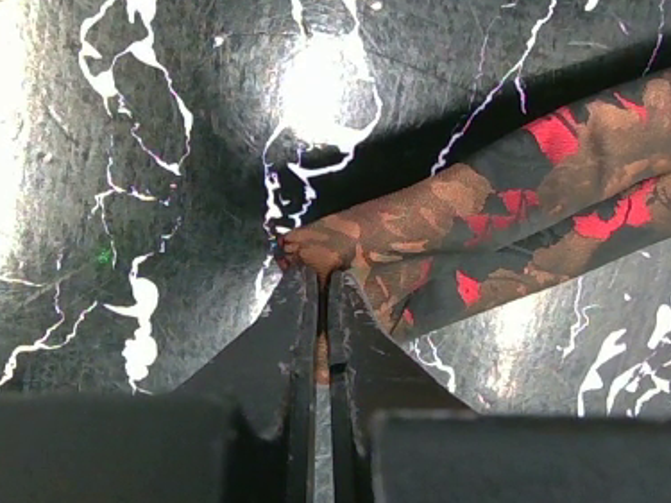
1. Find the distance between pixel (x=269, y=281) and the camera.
About 18.8 centimeters
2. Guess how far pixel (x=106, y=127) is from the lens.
About 16.6 centimeters
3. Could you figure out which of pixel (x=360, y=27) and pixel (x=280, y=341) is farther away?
Pixel (x=360, y=27)
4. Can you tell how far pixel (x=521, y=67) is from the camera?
About 18.3 centimeters
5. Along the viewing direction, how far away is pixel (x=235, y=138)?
About 17.3 centimeters
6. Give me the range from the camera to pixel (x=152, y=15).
About 16.0 centimeters
